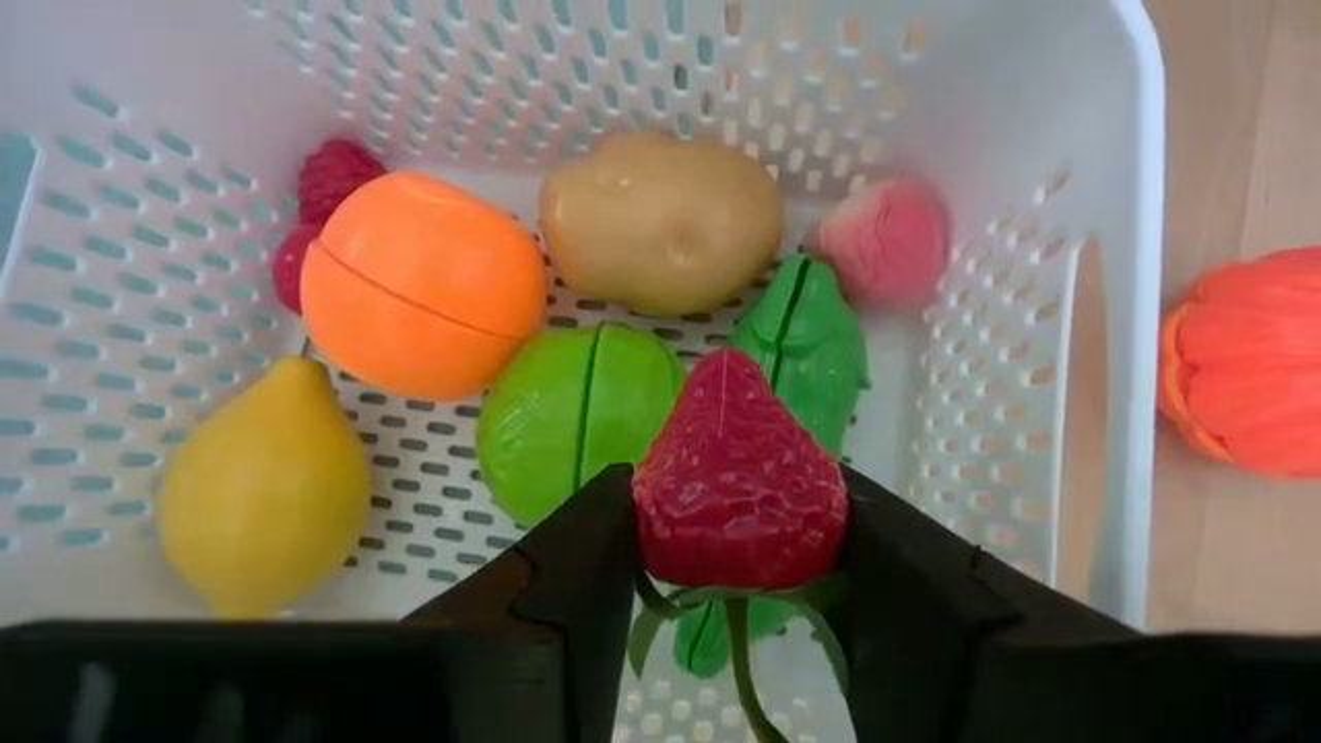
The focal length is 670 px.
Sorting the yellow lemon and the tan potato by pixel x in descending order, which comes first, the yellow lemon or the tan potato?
the tan potato

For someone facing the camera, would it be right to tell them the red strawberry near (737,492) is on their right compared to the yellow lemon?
no

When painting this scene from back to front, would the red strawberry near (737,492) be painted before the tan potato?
no

